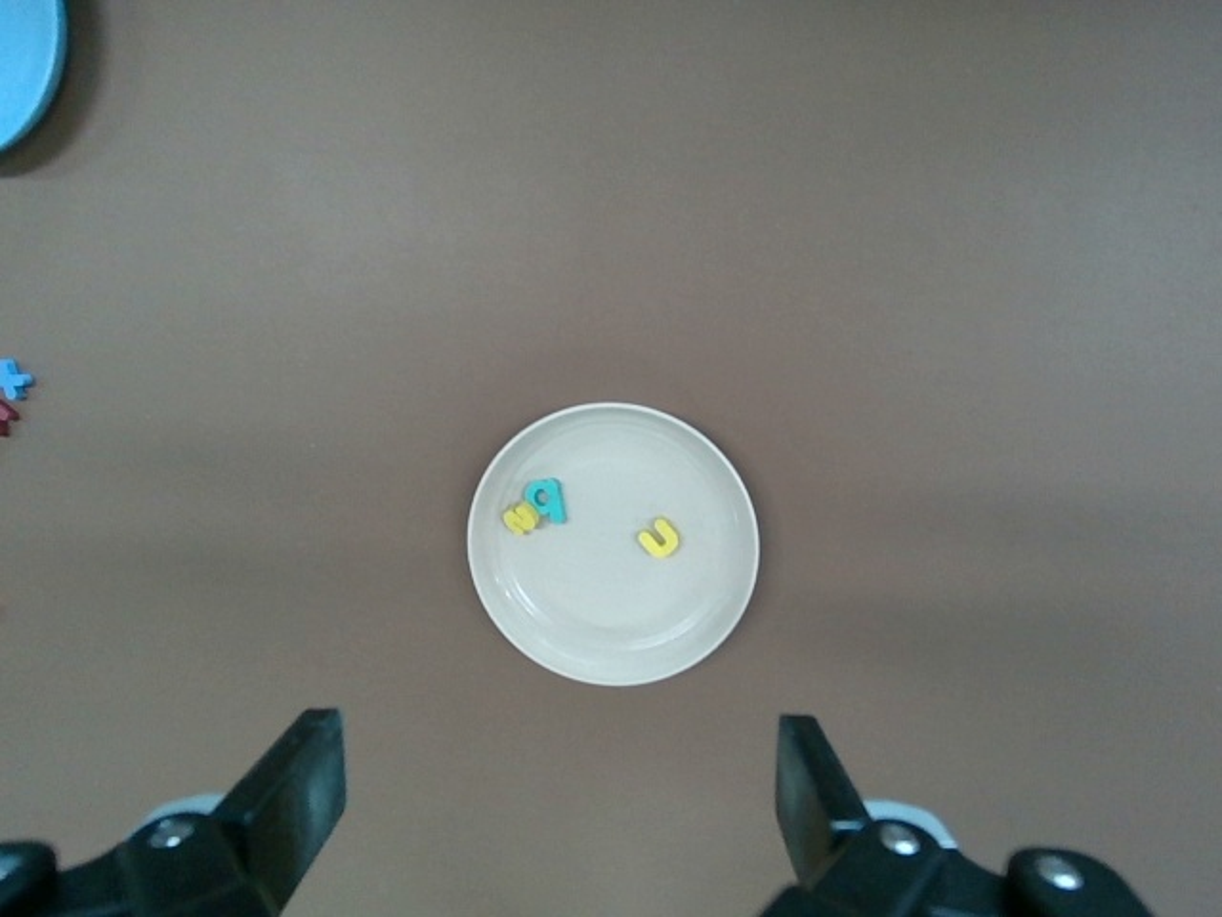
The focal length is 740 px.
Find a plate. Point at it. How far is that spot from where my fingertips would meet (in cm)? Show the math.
Where the fingertips would meet: pixel (567, 730), depth ≈ 16.4 cm
Plate: pixel (604, 612), depth ≈ 53.1 cm
Forward = object depth − fingertip depth = 53.1 − 16.4 = 36.7 cm
Right of the fingertips ≈ 0.3 cm
Down from the fingertips ≈ 4.8 cm
Total distance = √(forward² + right² + down²) = √(36.7² + 0.3² + 4.8²) = 37.0 cm
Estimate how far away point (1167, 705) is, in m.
0.497
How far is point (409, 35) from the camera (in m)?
0.482
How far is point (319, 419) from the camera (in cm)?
53.7
